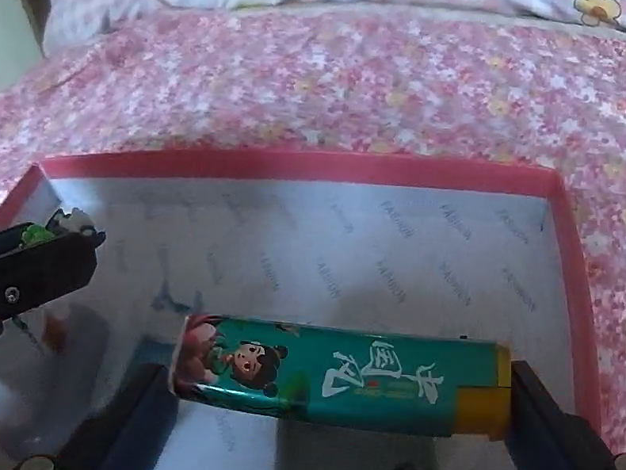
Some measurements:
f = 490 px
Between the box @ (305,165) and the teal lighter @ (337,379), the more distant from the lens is the box.
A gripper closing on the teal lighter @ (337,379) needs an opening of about 2.2cm.
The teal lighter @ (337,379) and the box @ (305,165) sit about 13.6cm from each other.
